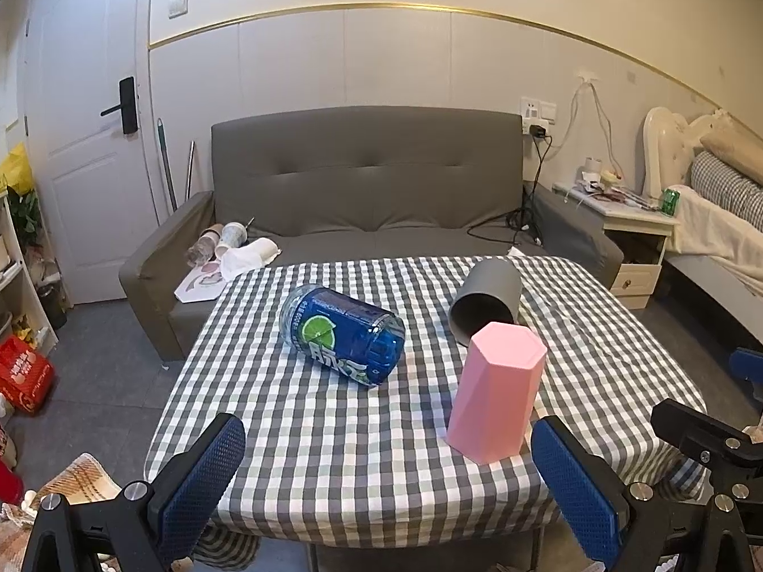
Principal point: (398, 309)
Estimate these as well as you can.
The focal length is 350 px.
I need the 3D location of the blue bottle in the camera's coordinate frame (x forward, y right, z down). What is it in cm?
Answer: (29.6, -2.8, 1.7)
